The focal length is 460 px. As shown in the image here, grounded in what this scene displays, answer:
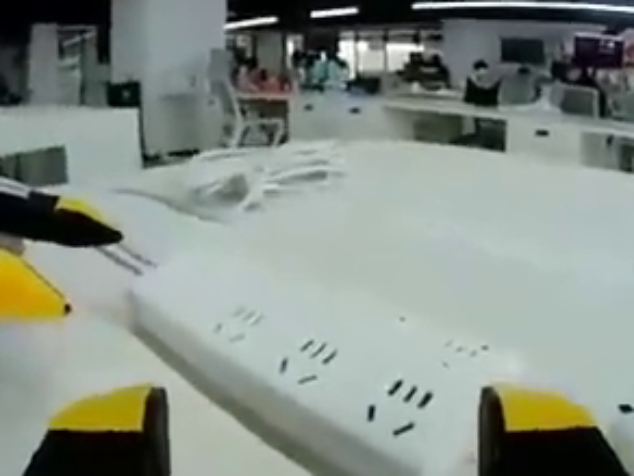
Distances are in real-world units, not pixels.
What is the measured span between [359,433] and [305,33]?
5.484m

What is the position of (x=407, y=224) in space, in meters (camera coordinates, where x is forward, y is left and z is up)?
(0.464, -0.092, 0.013)

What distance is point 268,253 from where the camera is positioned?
38.9 centimetres

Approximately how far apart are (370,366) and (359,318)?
0.042m

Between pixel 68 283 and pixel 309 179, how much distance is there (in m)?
0.370

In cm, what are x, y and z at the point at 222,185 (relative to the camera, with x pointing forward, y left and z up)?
(51.6, 10.8, 5.9)

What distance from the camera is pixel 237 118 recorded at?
3.249 meters

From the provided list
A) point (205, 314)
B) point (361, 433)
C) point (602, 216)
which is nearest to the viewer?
point (361, 433)

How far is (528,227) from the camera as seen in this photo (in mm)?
448

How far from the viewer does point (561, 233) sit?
1.403ft

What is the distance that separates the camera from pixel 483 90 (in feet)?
9.420

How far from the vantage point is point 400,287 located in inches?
12.89

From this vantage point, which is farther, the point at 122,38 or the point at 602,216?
the point at 122,38

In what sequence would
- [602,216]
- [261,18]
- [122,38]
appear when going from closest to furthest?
[602,216] < [122,38] < [261,18]

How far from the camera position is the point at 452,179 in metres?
0.665

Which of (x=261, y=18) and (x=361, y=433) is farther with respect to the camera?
(x=261, y=18)

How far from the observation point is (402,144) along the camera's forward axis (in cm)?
100.4

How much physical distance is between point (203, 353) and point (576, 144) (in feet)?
7.235

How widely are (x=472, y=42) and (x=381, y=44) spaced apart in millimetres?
1102

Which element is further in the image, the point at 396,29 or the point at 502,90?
the point at 396,29

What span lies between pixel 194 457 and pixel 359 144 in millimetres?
891

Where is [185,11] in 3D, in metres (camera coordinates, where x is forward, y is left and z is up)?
(4.361, 1.428, 2.396)

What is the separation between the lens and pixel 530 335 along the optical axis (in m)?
0.256
